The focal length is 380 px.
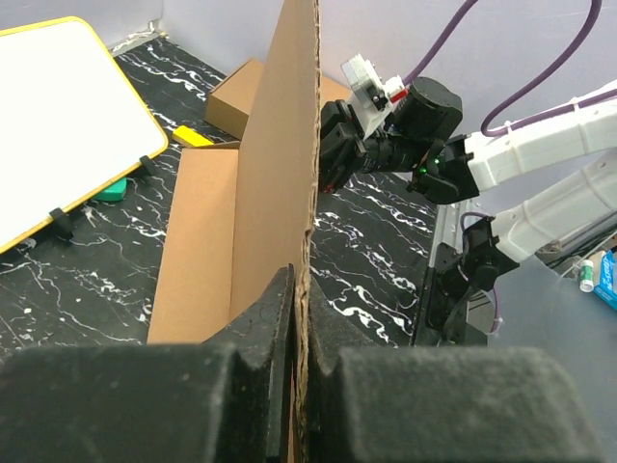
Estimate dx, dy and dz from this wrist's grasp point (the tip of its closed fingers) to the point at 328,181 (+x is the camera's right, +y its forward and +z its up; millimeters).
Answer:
(35, 315, 83)

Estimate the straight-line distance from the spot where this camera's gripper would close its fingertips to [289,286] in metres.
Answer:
0.025

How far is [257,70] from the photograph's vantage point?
0.749m

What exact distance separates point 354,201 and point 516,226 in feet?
0.937

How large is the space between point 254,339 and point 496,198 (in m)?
0.887

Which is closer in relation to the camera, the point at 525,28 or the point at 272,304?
the point at 272,304

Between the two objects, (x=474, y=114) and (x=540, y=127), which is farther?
(x=474, y=114)

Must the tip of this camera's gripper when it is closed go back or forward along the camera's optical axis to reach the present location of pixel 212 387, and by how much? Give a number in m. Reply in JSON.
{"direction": "back", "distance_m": 0.117}

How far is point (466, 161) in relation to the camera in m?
0.456

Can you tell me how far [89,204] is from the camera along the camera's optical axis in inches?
20.17

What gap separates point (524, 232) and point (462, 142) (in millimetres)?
161

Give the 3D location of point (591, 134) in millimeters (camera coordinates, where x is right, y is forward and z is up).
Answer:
(311, 400, 107)

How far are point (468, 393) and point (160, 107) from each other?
0.741 metres

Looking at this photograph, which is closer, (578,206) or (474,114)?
(578,206)

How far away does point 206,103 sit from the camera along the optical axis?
73.1 cm

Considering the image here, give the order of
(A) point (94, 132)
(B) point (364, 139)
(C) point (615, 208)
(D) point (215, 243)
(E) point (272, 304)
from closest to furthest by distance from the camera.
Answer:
(E) point (272, 304) < (D) point (215, 243) < (B) point (364, 139) < (C) point (615, 208) < (A) point (94, 132)

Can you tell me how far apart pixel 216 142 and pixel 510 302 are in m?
0.624

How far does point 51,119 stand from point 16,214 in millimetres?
131

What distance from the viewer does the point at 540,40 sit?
0.622m

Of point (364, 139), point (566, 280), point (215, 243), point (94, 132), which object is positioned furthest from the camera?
point (566, 280)

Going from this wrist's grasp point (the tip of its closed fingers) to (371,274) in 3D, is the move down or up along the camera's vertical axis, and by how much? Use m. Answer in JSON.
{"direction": "down", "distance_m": 0.048}

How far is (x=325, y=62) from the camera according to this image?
0.771 metres

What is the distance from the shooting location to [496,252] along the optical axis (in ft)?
1.791

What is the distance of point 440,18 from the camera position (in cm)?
65.5

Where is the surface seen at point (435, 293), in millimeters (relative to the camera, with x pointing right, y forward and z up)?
(227, 640, -101)

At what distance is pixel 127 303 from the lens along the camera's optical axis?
452mm

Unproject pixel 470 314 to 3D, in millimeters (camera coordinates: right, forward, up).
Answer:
(295, 653, -141)
